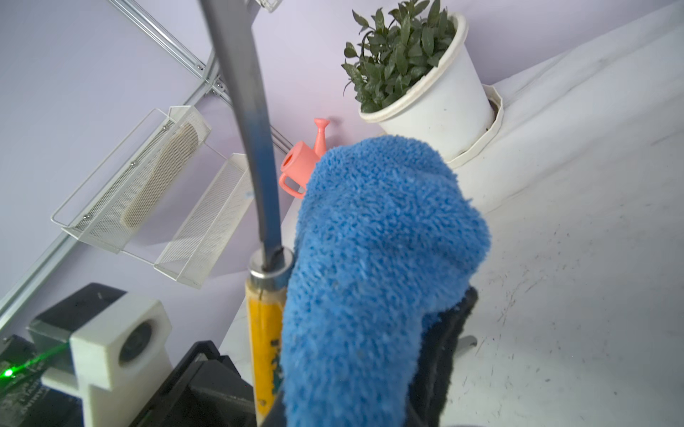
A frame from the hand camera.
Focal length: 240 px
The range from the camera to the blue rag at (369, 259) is 0.06 m.
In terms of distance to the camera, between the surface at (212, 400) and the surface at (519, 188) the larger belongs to the surface at (519, 188).
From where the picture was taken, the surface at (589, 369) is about 0.17 m away.
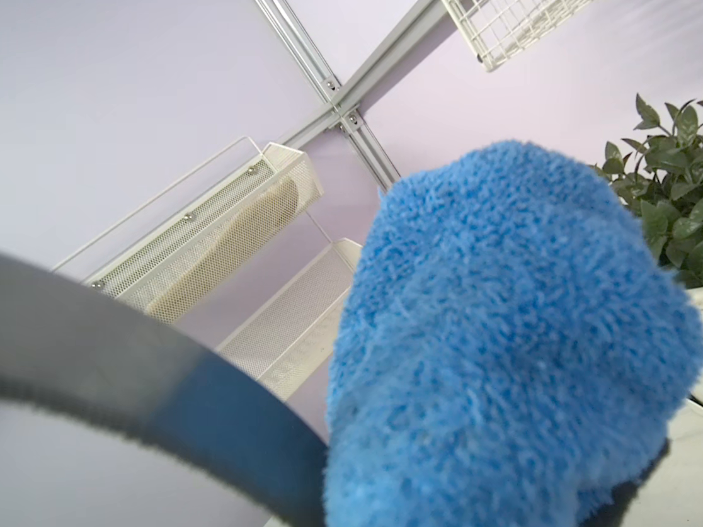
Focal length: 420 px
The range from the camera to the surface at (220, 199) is 0.69 m.
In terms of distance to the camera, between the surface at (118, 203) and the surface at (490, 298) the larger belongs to the surface at (118, 203).
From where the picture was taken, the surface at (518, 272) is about 0.06 m away.
